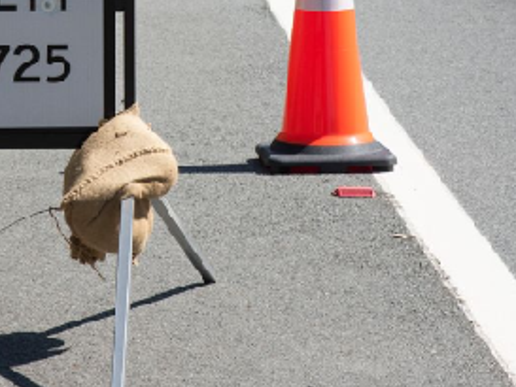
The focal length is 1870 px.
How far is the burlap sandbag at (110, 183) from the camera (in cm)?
421.1
